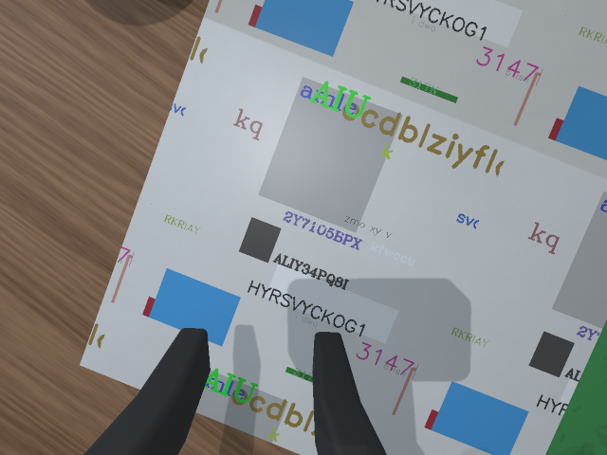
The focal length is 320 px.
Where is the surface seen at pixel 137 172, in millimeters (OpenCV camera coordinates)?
(-75, -25, 147)

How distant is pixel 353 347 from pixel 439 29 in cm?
14.2

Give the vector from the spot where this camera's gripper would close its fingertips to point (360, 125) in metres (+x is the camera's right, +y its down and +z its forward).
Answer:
(0.038, -0.083, 0.041)

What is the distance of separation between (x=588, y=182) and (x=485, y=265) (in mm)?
55

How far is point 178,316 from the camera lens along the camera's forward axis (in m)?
0.147

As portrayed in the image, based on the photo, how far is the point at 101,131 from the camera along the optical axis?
0.481 ft

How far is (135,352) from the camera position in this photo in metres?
0.149

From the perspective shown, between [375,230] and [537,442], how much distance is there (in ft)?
0.388

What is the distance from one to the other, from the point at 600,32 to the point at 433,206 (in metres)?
0.098

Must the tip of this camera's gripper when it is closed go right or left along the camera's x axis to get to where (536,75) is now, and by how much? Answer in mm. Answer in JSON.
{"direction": "right", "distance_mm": 111}

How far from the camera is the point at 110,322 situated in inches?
5.84

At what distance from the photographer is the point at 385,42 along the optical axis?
138 mm

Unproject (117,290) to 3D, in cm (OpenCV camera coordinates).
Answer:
(-8.5, 2.9, 14.8)

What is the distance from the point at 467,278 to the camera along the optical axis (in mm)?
141

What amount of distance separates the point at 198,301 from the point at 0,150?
11.5cm

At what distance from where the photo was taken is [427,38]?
0.137m

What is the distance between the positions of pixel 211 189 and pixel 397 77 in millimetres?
94

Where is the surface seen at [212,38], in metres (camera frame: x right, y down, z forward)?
(-0.039, -0.082, 0.141)

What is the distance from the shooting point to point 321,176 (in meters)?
0.142

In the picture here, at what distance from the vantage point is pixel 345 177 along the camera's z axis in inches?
5.56

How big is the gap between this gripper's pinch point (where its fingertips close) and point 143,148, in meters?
0.106
